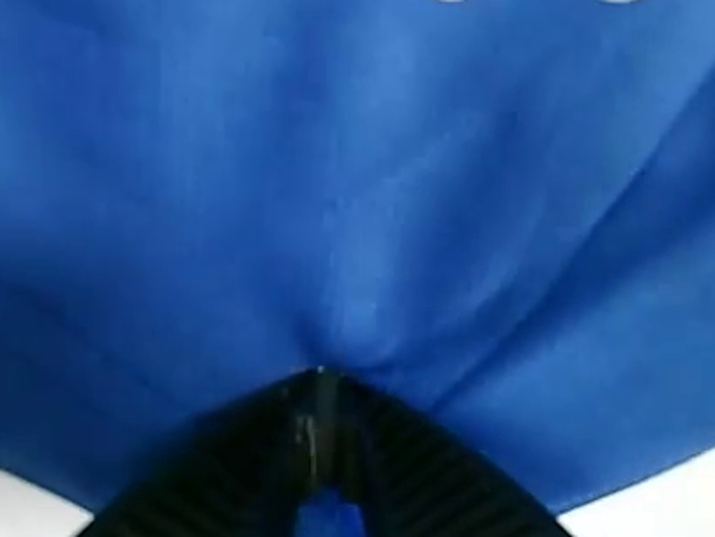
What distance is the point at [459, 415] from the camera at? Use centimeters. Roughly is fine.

13 centimeters

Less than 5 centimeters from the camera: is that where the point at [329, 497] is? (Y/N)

N

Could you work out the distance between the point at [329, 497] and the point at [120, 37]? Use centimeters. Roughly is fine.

7 centimeters

